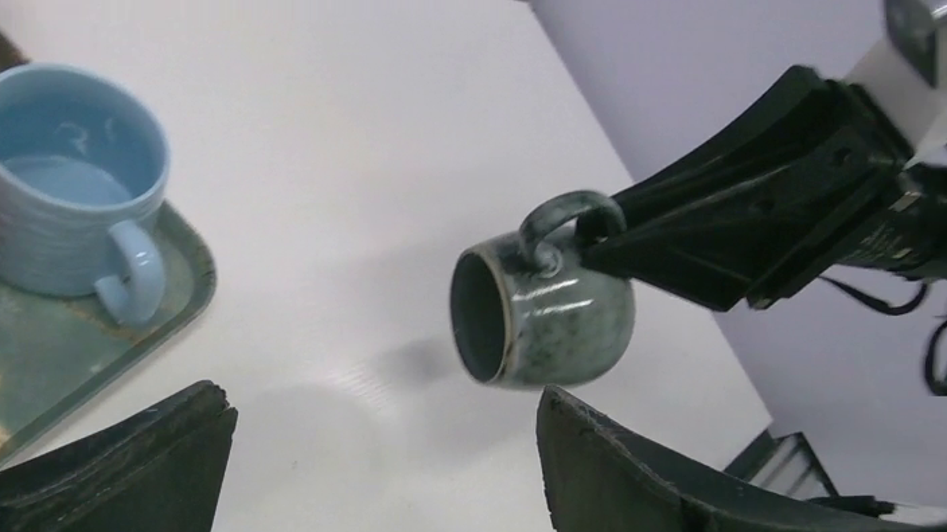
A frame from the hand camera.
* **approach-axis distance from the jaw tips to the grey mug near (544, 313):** 112 mm
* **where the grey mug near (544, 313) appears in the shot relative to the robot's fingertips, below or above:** Above
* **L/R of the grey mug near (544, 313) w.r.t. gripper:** Right
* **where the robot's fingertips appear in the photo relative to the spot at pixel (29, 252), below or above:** Below
